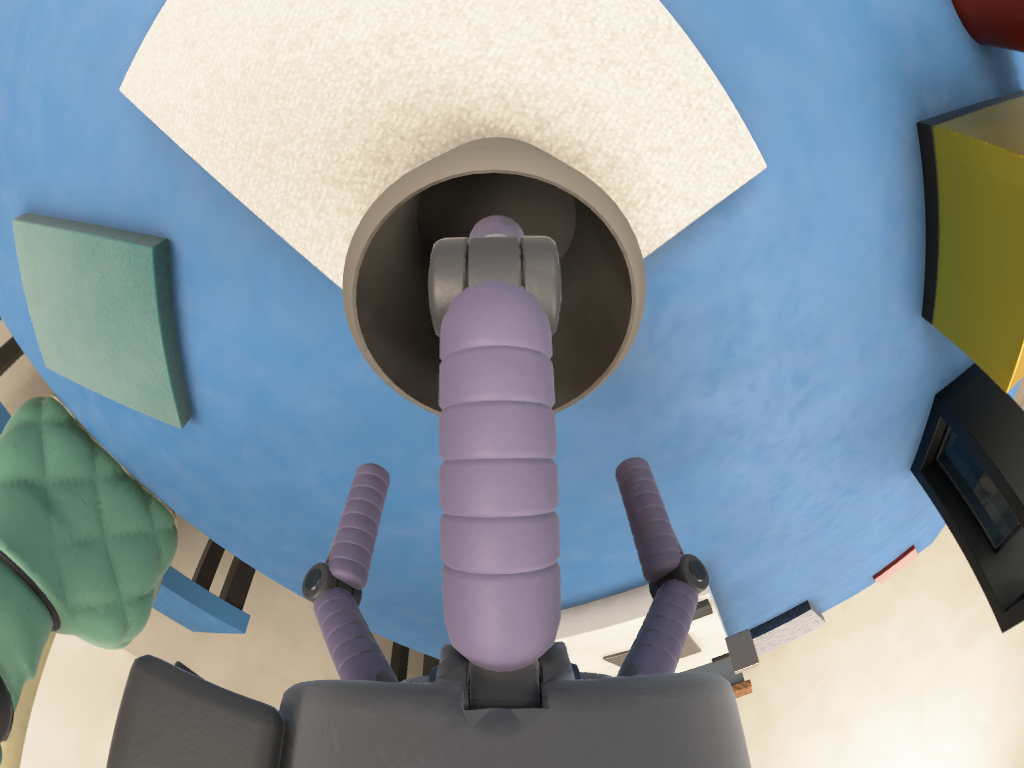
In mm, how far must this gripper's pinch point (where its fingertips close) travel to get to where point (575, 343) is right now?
38

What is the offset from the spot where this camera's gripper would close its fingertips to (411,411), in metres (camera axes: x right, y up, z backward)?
(-0.074, -0.011, -0.170)

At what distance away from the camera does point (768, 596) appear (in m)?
0.638

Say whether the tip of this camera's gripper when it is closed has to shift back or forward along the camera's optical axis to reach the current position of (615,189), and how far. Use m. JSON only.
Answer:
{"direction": "forward", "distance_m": 0.049}

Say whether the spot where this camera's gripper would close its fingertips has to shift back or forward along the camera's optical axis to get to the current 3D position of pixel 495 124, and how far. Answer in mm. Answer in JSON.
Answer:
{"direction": "forward", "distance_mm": 29}

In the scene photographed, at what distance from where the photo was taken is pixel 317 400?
0.294 m

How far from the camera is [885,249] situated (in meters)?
0.218

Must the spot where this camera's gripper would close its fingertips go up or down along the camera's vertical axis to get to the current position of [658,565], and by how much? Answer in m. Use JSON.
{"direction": "down", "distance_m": 0.046}

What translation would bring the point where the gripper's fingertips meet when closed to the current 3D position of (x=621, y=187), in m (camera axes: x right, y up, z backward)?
(0.059, 0.109, -0.048)

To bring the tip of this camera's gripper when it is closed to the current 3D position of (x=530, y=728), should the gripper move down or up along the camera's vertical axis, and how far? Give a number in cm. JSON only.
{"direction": "down", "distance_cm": 2.4}

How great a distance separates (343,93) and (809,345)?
0.372 meters

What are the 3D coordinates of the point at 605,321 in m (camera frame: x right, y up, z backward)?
(0.032, 0.021, -0.132)

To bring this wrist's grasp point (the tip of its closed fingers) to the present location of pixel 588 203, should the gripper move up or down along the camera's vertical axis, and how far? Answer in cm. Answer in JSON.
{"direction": "up", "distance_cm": 5.1}

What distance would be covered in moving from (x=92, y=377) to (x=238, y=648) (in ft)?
5.159

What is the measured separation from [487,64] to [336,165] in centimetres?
8.9

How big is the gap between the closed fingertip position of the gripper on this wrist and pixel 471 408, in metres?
0.091

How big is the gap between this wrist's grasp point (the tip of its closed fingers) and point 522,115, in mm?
138

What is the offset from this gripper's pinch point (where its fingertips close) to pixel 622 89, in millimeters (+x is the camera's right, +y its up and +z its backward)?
(56, 150, -18)

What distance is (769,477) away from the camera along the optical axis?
14.86 inches

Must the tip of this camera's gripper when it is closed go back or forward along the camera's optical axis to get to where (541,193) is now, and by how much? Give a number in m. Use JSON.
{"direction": "forward", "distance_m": 0.049}
